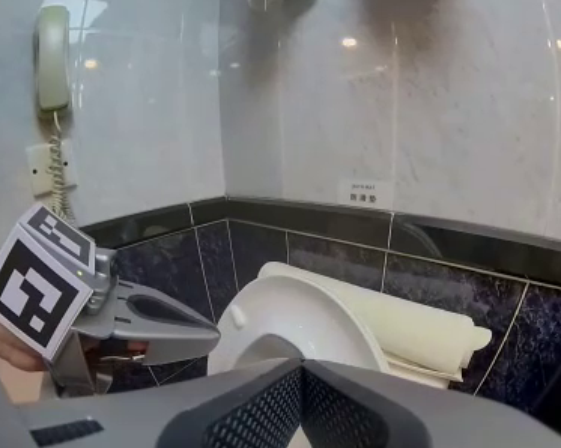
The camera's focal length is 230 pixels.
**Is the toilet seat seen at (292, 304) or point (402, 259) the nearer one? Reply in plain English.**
I'd say the toilet seat seen at (292, 304).

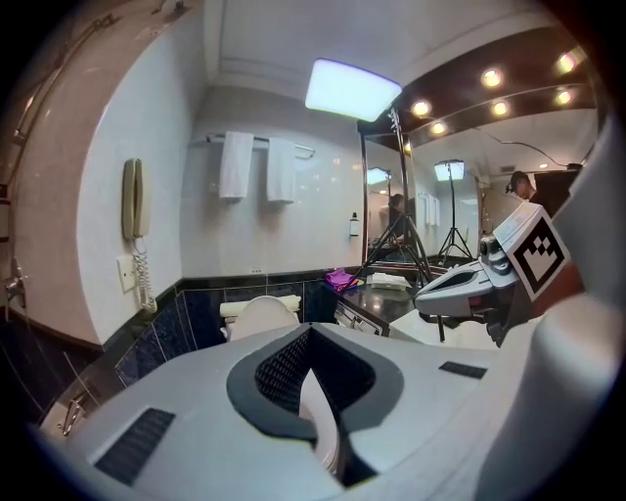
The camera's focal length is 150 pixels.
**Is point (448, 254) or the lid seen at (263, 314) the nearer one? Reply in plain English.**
I'd say the lid seen at (263, 314).

